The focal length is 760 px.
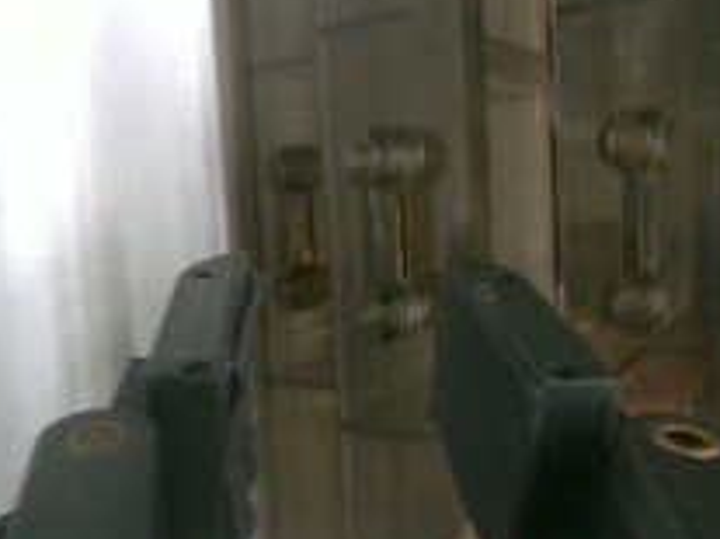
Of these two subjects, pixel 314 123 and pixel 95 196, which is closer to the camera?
pixel 95 196

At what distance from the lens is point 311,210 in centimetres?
16.9

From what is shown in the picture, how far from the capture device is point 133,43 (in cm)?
15.0

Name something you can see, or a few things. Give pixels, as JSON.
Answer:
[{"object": "small metal drawer handle", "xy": [394, 231]}]

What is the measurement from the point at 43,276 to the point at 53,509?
0.084 metres

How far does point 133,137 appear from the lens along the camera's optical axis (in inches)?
5.91

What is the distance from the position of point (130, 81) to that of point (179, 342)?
85 millimetres

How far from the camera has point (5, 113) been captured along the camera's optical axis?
12.6 centimetres

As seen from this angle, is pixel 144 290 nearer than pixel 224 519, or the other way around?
pixel 224 519

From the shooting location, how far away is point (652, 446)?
0.073 metres

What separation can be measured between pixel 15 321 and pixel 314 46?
8.5cm

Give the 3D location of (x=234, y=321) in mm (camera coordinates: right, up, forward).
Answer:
(-15, -6, 91)

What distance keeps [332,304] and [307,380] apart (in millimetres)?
19

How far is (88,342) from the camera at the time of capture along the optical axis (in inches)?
5.54

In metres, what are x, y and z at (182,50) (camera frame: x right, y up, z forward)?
(-0.039, 0.048, 0.161)

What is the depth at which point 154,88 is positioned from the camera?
15.5cm

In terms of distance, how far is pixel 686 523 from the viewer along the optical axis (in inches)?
2.47

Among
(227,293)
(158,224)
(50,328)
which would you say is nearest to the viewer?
(227,293)
